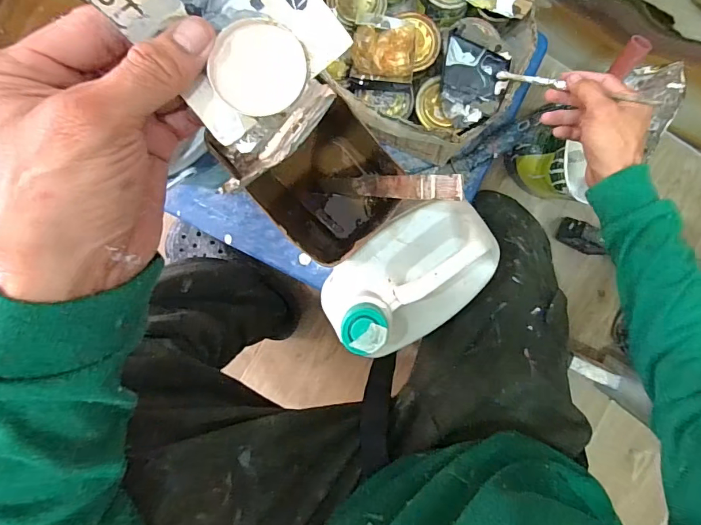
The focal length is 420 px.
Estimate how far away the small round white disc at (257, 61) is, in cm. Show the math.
Edges: (205, 68), (308, 68)
Physical size ≈ 4.5 cm
Size in the image = 308 - 205 = 103 px
Depth = focal length × physical size / size in the image = 420 × 4.5 / 103 = 18.3 cm
